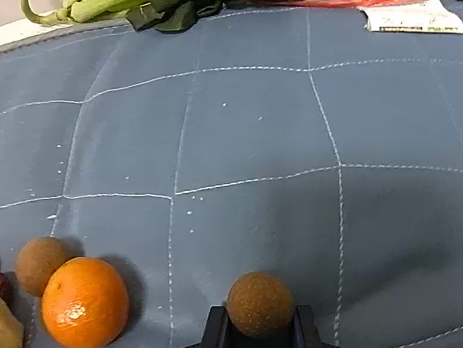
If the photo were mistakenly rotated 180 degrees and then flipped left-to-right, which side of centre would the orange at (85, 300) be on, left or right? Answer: Left
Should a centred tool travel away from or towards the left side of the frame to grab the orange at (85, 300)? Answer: Towards
